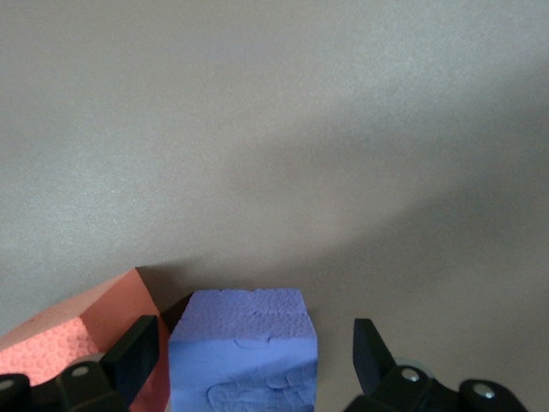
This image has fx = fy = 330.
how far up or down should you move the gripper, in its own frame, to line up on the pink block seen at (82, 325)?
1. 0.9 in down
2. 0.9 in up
2.
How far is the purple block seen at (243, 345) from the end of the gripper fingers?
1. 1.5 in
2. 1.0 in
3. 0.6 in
1.
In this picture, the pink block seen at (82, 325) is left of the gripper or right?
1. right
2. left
2.
